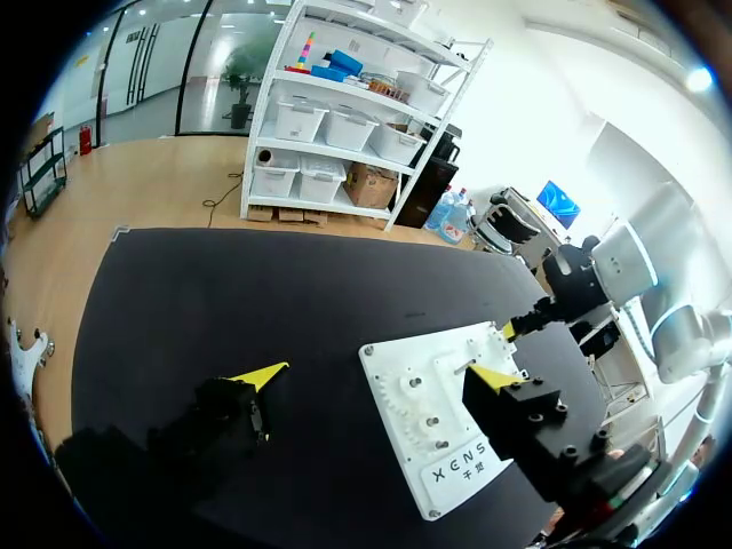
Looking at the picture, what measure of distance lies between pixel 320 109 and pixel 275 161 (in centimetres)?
39.7

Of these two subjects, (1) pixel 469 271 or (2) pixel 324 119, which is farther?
(2) pixel 324 119

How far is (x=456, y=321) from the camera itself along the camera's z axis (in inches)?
16.49

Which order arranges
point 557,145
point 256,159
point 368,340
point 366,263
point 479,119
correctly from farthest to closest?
point 557,145, point 479,119, point 256,159, point 366,263, point 368,340

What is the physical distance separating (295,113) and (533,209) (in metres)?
2.65

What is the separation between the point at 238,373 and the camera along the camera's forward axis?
214 mm

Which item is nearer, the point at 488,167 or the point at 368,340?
the point at 368,340

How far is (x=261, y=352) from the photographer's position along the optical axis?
24.2 cm

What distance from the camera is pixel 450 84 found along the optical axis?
1359 millimetres

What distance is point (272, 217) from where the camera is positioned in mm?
1450

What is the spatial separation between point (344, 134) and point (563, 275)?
1.31 metres

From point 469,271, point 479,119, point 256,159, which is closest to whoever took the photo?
point 469,271

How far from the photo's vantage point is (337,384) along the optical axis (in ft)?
0.84

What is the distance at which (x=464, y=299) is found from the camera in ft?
1.57

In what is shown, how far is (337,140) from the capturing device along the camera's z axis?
3.984 ft

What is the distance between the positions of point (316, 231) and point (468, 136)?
167.1 cm

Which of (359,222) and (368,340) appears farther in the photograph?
(359,222)

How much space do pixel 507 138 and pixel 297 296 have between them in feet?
8.62

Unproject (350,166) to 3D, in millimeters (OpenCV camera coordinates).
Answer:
(-195, -826, 1616)

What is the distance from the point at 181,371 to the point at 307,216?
4.782ft

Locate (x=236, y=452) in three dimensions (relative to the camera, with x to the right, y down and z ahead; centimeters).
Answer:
(-4.3, 5.3, 5.0)

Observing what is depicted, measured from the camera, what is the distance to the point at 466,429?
26.4 centimetres

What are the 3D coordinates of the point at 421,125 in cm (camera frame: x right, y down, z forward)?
(32.7, -114.4, 150.2)
